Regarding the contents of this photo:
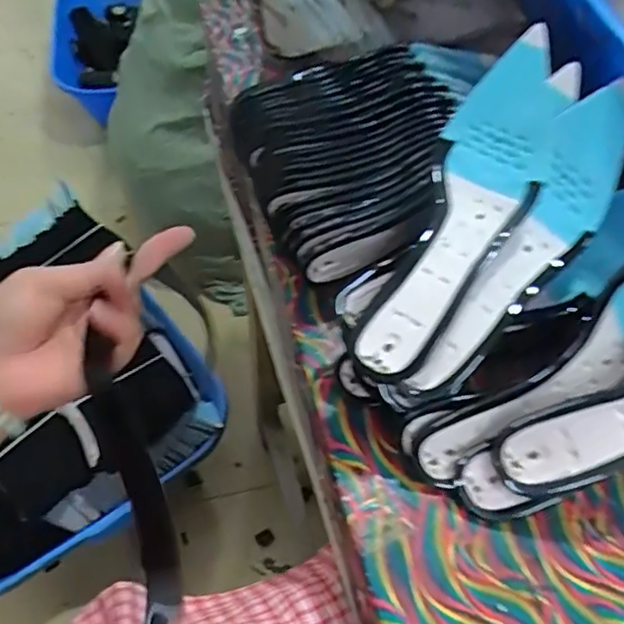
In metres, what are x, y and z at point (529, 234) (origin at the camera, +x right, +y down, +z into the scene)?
(0.151, -0.053, 0.430)

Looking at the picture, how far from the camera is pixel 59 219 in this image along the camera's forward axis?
1189 millimetres

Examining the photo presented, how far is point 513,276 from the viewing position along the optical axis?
41.0 cm

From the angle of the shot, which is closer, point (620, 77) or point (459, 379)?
point (459, 379)

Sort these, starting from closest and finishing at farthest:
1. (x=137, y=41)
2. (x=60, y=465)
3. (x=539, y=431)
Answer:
(x=539, y=431) < (x=60, y=465) < (x=137, y=41)

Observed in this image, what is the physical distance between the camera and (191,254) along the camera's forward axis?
51.20 inches

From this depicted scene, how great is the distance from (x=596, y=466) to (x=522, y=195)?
0.183 m

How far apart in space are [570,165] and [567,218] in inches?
1.42

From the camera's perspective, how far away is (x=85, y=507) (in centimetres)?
93.2

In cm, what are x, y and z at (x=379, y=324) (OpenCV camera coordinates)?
(4.2, 0.8, 38.6)

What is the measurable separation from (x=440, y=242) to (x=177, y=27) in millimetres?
1170

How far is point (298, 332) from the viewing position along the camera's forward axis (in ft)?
1.527

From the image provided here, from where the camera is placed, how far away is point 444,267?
402mm

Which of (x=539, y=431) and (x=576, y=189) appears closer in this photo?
(x=539, y=431)

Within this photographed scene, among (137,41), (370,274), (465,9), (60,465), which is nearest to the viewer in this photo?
(370,274)

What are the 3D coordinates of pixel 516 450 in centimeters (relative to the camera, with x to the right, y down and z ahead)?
(12.3, 8.4, 36.6)

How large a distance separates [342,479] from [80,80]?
2074 mm

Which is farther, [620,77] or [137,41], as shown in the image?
[137,41]

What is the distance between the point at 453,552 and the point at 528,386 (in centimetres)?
11.1

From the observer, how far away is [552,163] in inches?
16.90

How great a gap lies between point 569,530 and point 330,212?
27.6 cm

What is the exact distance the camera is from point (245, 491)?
1.113m

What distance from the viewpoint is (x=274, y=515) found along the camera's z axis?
3.538ft
